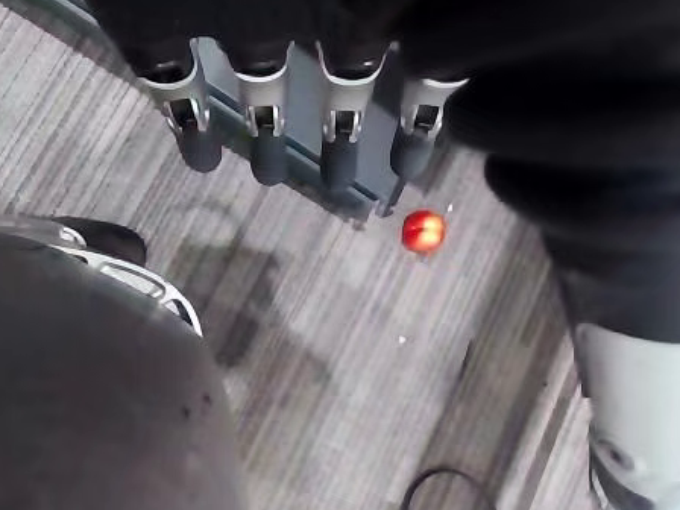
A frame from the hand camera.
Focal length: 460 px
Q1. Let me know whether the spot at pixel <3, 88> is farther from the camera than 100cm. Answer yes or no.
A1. No

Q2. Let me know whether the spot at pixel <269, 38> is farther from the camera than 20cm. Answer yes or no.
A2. No

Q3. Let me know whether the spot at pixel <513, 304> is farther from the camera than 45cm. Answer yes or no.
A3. Yes

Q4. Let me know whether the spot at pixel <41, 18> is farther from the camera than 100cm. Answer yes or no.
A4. No

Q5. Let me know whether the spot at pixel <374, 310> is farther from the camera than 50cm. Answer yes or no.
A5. Yes

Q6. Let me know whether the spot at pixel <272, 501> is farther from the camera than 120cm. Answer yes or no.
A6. No

